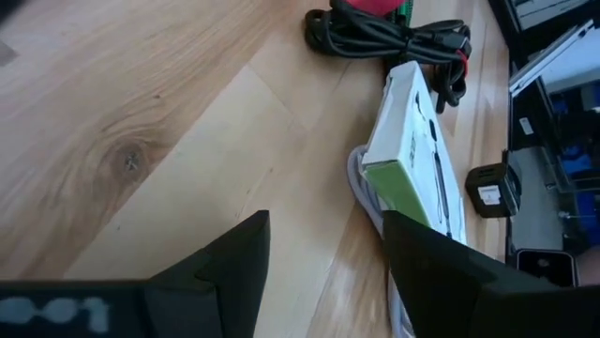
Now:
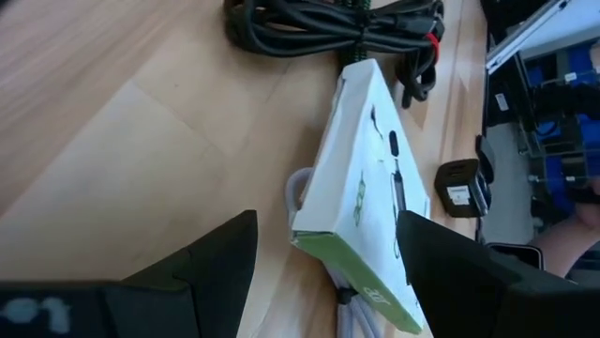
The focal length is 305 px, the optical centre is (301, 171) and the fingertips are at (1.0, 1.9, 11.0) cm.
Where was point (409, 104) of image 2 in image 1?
[442, 109]
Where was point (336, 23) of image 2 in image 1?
[388, 34]
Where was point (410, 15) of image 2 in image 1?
[445, 31]
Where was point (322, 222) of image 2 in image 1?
[388, 154]
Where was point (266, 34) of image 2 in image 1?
[337, 39]
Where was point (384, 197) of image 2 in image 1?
[427, 167]
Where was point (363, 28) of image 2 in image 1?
[407, 40]
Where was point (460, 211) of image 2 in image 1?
[491, 211]
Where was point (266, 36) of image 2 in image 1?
[337, 40]
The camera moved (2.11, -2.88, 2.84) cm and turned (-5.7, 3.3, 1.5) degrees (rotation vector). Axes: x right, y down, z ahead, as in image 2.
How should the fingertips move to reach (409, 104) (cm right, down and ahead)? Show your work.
Same point in image 1: (442, 109)
Lens distortion: small
Corrected for the turn = (442, 109) rotated by (5.7, -3.3, -1.5) degrees = (422, 75)
Shift in y = 75 − 104 = -29 px
Pixels from centre = 75 − 171 = -96 px
Depth = (focal length × move down − pixels from centre × move ahead) / shift = (305 × (-2.88) − (-96) × 2.84) / (-29) = (-878.4 − (-272.64)) / (-29) = -605.76 / (-29) = 20.9 cm
Right of the camera = (x − centre x) × depth / focal length = (409 − 301) × 20.9 / 305 = 7.4 cm
Down from the camera = (y − centre y) × depth / focal length = (104 − 171) × 20.9 / 305 = -4.6 cm
From the fingertips = (right, down, depth) − fingertips = (7.4, -4.6, 20.9) − (1.0, 1.9, 11.0) = (6.4, -6.5, 9.9) cm
Would closing now pinch that exact spot? no
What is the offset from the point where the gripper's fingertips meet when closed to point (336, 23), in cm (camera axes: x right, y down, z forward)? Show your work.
Same point in image 1: (388, 34)
Lens distortion: small
Corrected for the turn = (388, 34) rotated by (5.7, -3.3, -1.5) degrees = (369, -4)
Shift in x = 369 − 336 = 33 px
Pixels from centre = 369 − 301 = 68 px
Depth = (focal length × move right − pixels from centre × move ahead) / shift = (305 × 2.11 − 68 × 2.84) / 33 = (643.55 − 193.12) / 33 = 450.43 / 33 = 13.6 cm
Right of the camera = (x − centre x) × depth / focal length = (336 − 301) × 13.6 / 305 = 1.6 cm
Down from the camera = (y − centre y) × depth / focal length = (23 − 171) × 13.6 / 305 = -6.6 cm
From the fingertips = (right, down, depth) − fingertips = (1.6, -6.6, 13.6) − (1.0, 1.9, 11.0) = (0.6, -8.5, 2.6) cm
Would closing now pinch that exact spot? no
